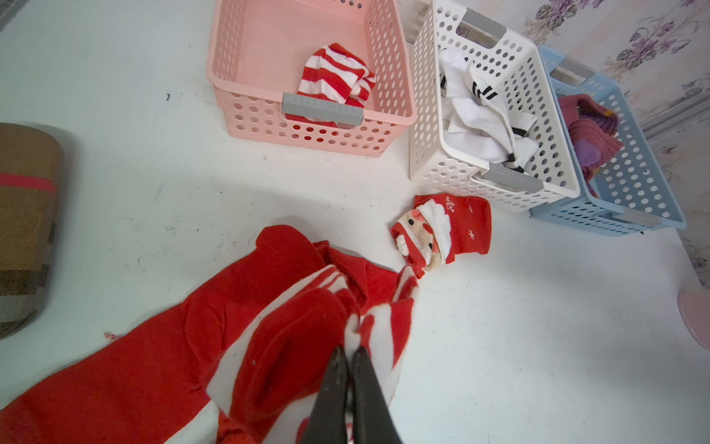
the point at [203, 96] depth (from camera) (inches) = 11.7
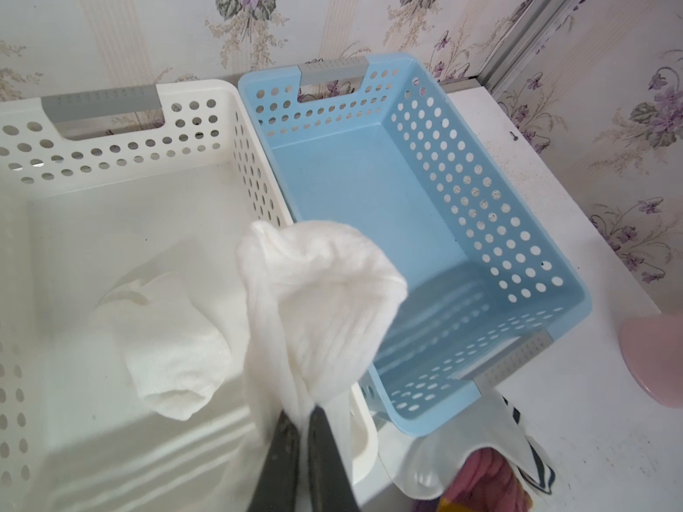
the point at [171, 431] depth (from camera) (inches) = 8.2
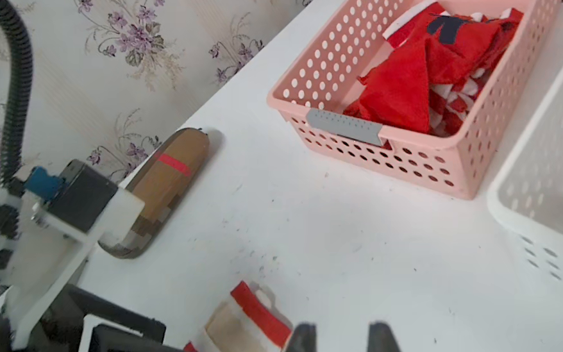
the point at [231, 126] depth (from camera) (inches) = 22.9
